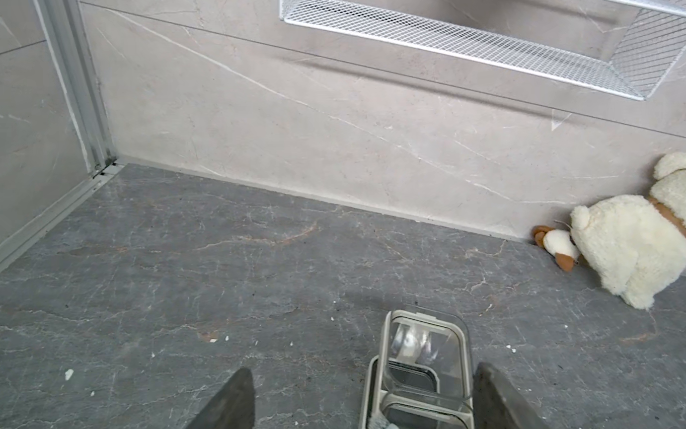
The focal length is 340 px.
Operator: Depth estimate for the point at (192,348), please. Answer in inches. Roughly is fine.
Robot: Approximately 15 in.
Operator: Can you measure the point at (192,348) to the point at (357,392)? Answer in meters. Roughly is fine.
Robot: Approximately 0.19 m.
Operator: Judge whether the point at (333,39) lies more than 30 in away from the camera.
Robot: Nope.
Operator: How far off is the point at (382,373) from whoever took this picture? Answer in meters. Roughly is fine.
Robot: Approximately 0.29 m.
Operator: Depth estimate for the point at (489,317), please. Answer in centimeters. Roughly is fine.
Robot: Approximately 47 cm.
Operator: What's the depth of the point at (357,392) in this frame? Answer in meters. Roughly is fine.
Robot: Approximately 0.37 m.
